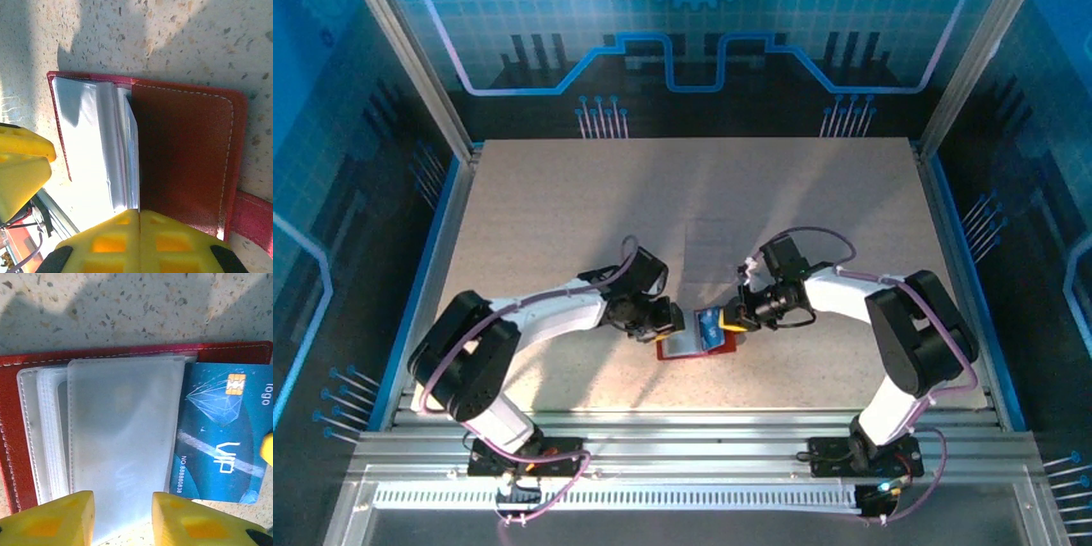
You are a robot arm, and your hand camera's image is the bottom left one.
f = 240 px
To grasp the blue credit card at (225, 436), the gripper must open about 4.8 cm.
